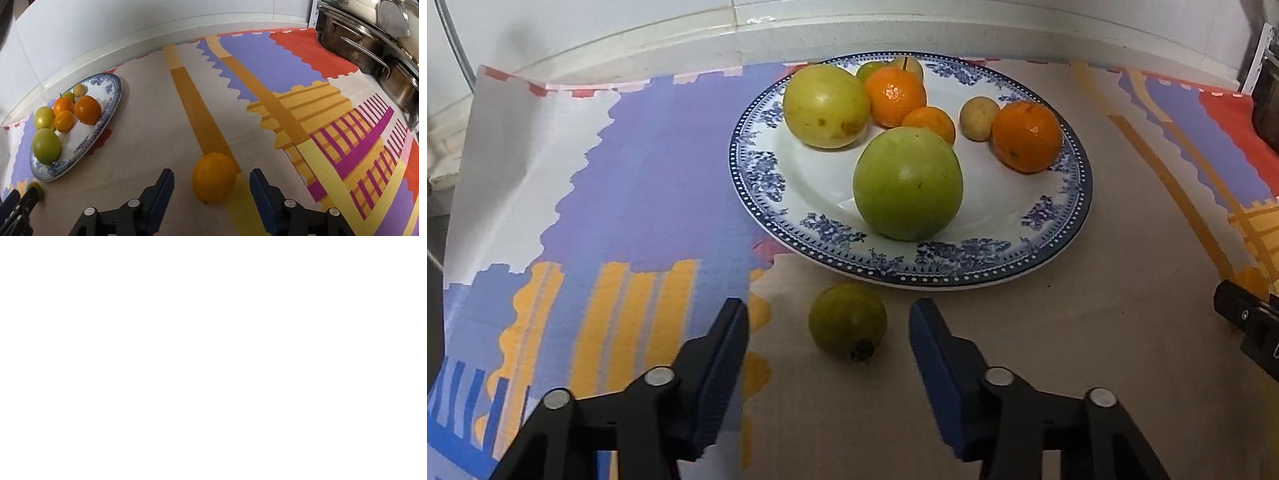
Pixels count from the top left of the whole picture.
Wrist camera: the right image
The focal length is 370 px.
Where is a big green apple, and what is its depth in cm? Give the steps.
Pixel: (907, 183)
Opposite edges: (902, 241), (914, 127)
Span in pixels = sqrt((914 - 902)^2 + (241 - 127)^2) = 115 px
True span ≈ 4.9 cm
Depth = focal length * true span / span in pixels = 370 * 4.9 / 115 = 15.8 cm
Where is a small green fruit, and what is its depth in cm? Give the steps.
Pixel: (847, 320)
Opposite edges: (811, 307), (883, 336)
Span in pixels = sqrt((883 - 811)^2 + (336 - 307)^2) = 78 px
True span ≈ 2.7 cm
Depth = focal length * true span / span in pixels = 370 * 2.7 / 78 = 12.8 cm
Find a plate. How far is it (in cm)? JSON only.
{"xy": [767, 163], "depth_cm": 20.1}
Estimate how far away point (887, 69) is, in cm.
21.3
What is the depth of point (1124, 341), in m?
0.121
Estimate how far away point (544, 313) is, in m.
0.149
